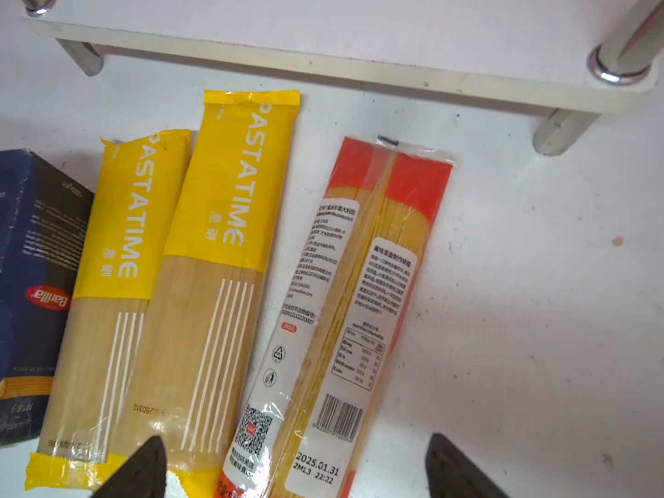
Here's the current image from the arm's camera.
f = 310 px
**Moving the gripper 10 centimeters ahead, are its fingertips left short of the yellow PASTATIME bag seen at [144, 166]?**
Yes.

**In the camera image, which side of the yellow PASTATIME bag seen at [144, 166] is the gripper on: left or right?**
Right.

